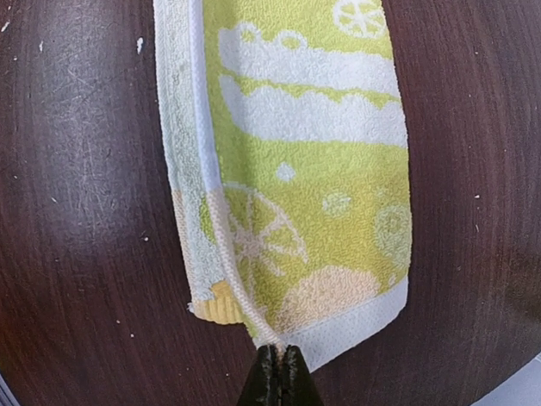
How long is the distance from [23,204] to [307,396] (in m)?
0.17

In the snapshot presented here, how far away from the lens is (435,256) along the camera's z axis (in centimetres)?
17.2

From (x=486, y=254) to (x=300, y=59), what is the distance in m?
0.20

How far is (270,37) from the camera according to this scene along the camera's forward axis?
130mm

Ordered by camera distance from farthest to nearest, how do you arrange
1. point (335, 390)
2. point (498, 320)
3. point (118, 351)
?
point (498, 320) → point (335, 390) → point (118, 351)

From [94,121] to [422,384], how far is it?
0.30 metres

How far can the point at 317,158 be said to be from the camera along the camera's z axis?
0.469ft

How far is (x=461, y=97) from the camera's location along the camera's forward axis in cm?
16.0

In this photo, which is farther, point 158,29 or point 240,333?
point 240,333

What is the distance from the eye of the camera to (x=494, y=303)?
19.4 cm

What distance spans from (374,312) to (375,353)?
0.04m

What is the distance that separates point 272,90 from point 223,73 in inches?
0.98

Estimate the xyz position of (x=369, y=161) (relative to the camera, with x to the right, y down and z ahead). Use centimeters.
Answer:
(5.3, -2.2, 14.9)

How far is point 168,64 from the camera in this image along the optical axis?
0.13 m

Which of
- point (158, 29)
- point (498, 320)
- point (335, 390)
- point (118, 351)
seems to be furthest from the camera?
point (498, 320)

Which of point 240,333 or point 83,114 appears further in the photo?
point 240,333

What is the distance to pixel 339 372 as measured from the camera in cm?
17.4

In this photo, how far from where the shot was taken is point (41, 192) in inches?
4.99

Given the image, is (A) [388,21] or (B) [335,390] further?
(B) [335,390]

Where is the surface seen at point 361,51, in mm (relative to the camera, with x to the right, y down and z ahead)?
(50, -83, 141)

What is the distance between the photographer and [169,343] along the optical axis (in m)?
0.15

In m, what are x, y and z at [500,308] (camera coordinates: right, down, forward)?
(0.211, 0.097, 0.197)

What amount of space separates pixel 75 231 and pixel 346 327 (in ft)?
0.52
